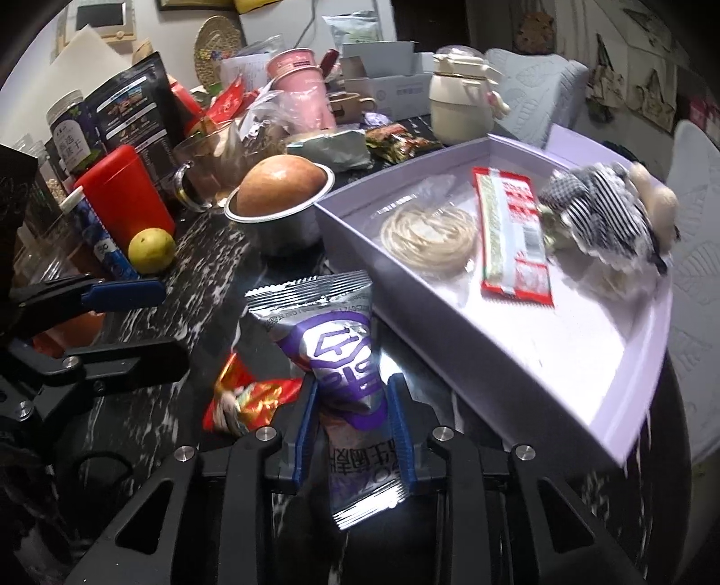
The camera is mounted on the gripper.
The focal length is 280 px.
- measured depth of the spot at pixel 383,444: 10.5 centimeters
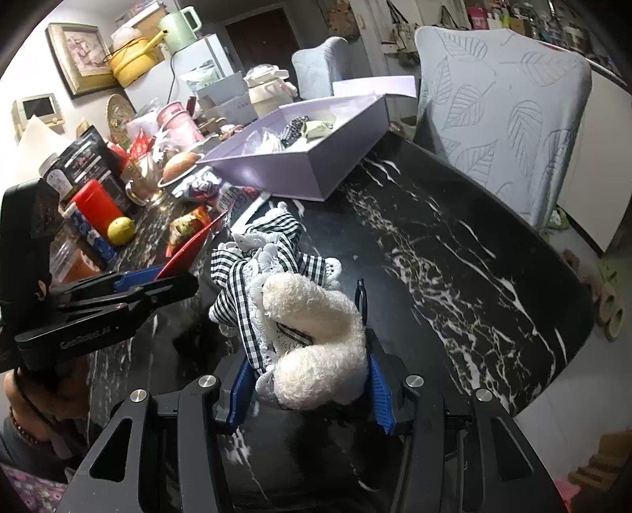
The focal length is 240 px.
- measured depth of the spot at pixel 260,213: 26.7 centimeters
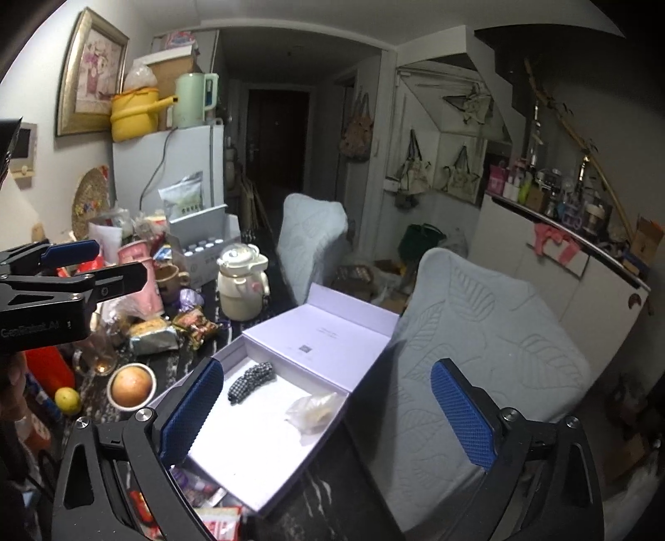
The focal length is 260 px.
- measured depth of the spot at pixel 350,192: 233.5 centimeters
